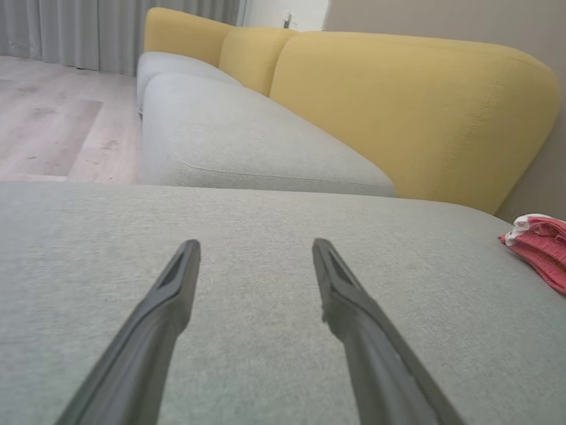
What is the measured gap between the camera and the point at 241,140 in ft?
1.970

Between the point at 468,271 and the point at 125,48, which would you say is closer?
the point at 468,271

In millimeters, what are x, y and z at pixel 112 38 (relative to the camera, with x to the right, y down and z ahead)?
(-1709, -1766, 2768)

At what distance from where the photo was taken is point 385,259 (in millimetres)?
283

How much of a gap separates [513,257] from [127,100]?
2.374m

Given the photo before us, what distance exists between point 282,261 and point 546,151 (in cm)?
89.8

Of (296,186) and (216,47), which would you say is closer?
(296,186)

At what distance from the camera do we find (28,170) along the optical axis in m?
0.917

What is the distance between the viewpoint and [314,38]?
1.247m

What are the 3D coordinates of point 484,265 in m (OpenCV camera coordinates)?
(0.224, 0.059, 0.337)

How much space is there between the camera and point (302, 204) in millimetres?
364

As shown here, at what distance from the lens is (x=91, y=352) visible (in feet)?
0.423

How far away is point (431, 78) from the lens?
732mm

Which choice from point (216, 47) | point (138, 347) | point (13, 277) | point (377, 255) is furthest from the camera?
point (216, 47)

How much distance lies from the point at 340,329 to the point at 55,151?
1.416m

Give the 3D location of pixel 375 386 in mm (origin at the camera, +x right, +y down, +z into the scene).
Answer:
(20, 37, 62)

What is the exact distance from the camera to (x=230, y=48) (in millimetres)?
2177

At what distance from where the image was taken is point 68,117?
1441 mm

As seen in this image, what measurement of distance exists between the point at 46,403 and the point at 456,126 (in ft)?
2.614

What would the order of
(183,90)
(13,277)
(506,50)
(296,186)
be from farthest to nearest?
(183,90)
(506,50)
(296,186)
(13,277)

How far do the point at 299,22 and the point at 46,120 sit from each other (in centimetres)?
162.0

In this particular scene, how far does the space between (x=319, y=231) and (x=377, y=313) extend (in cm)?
22.4

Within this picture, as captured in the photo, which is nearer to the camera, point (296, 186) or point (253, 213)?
point (253, 213)
